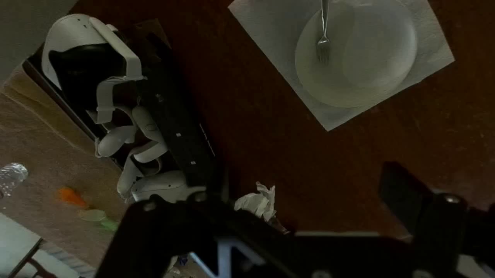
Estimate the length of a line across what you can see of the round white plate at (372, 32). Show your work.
True span ≈ 21.8 cm
Edge pixels: (295, 53), (415, 53)
Apparent span = 415 - 295 = 120 px
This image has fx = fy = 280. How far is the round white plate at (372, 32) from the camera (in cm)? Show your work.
Distance = focal length × true span / apparent span = 280 × 21.8 / 120 = 50.9 cm
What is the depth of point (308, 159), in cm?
72.8
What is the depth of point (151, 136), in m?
0.67
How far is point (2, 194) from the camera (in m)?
0.88
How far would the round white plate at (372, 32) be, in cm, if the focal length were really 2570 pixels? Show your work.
Distance = focal length × true span / apparent span = 2570 × 21.8 / 120 = 466.9 cm
